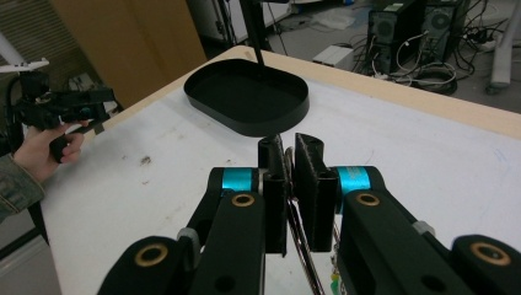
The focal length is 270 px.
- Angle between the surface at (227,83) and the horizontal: 2°
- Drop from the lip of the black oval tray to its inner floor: 2.7 cm
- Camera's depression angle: 42°
